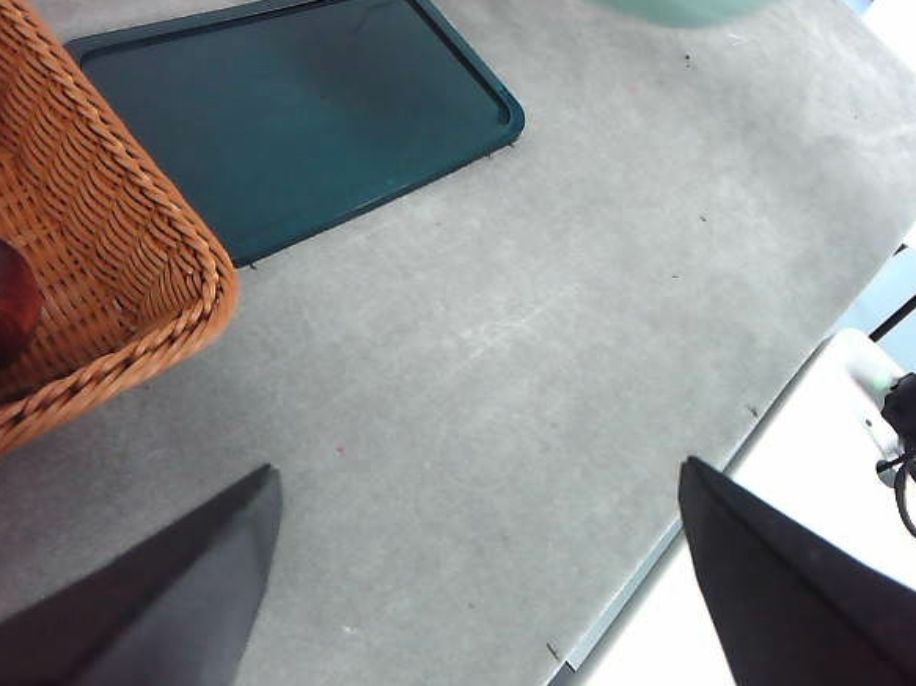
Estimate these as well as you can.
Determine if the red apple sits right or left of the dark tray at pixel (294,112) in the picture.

left

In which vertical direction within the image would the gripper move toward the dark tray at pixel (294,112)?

up

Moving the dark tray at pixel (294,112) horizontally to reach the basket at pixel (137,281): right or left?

left

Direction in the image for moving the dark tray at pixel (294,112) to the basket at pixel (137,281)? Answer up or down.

down

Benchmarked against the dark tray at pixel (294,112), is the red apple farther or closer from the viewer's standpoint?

closer

